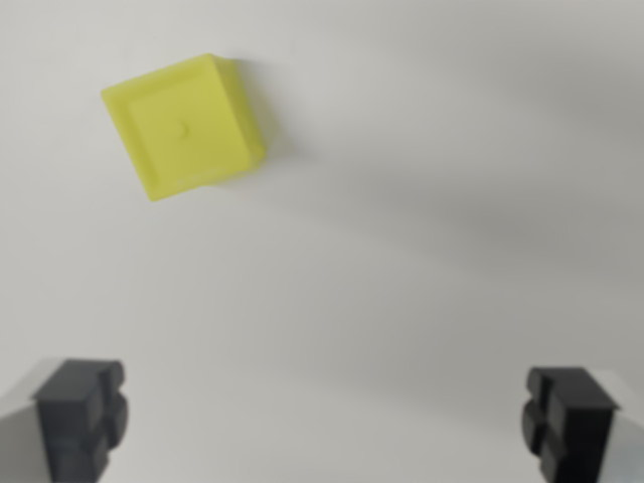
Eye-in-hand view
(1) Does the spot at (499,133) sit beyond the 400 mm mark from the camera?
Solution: no
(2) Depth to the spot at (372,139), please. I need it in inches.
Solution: Roughly 11.5 in from the viewpoint.
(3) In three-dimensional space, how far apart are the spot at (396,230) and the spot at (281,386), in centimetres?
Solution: About 12.7 cm.
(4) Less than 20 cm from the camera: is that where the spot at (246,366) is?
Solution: no
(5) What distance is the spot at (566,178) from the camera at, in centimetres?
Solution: About 29.6 cm.
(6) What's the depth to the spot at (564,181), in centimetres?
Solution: Depth: 29.6 cm.
